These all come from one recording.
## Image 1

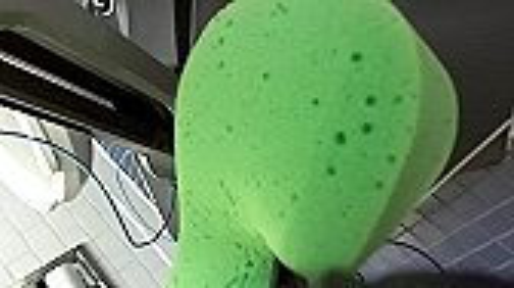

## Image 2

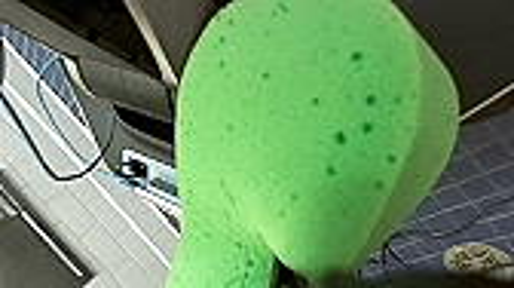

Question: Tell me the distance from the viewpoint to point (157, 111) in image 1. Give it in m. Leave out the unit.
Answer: 0.269

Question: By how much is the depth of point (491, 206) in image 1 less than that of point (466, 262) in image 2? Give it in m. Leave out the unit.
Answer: 0.127

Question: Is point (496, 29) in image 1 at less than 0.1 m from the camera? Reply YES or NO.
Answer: NO

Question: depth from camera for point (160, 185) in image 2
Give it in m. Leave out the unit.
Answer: 0.405

